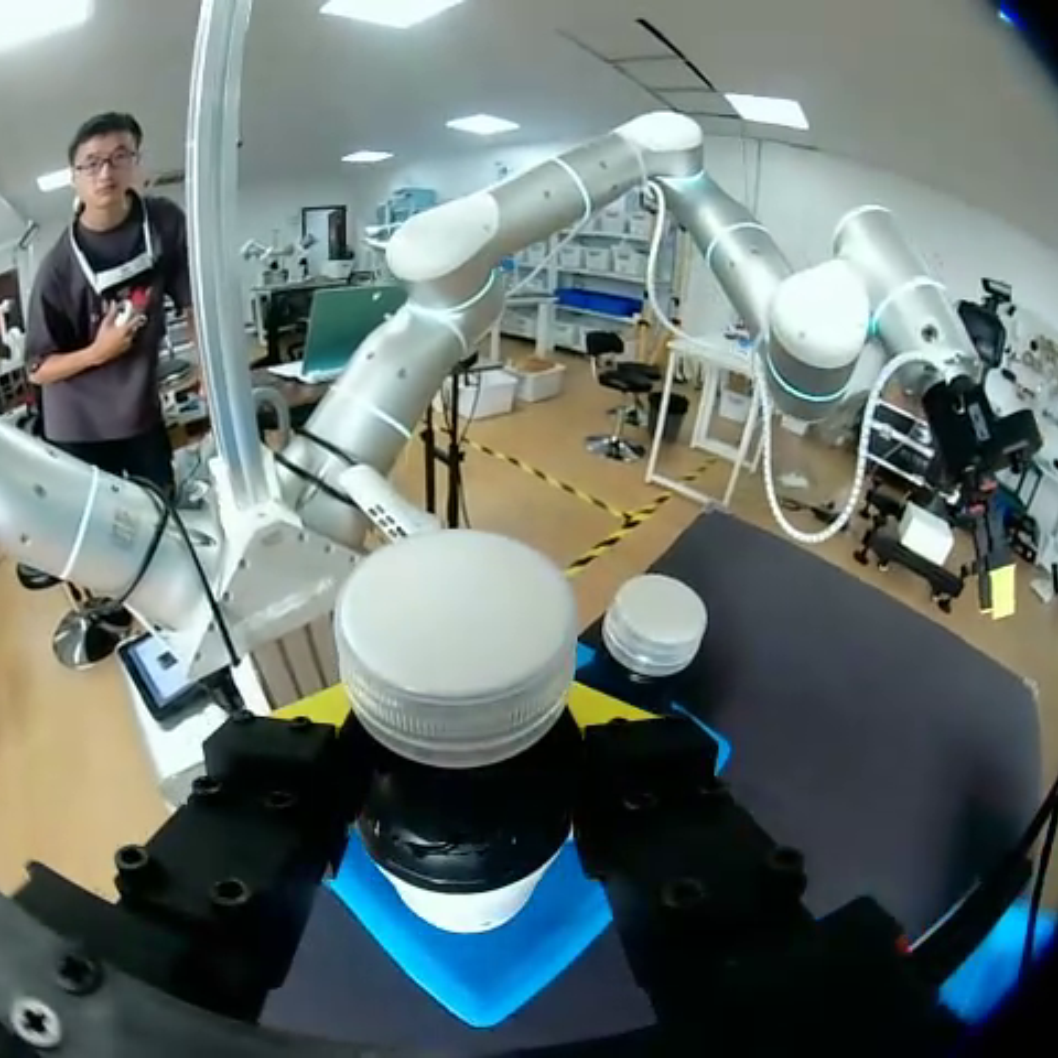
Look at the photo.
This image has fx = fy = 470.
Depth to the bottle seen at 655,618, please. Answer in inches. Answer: Approximately 6.5 inches.
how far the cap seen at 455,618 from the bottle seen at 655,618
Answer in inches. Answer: Approximately 4.5 inches.
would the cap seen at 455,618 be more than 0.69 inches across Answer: Yes.
